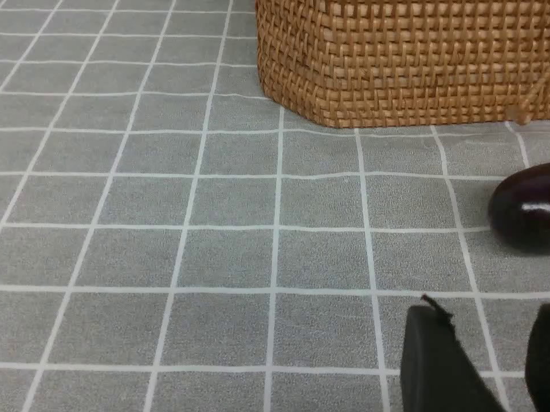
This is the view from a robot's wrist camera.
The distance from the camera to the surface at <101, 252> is 10.6 in.
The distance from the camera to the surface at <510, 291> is 9.7 in.
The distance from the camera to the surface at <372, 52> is 11.7 in.
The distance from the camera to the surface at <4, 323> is 9.5 in.
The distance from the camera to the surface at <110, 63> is 15.2 in.
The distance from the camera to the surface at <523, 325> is 9.2 in.
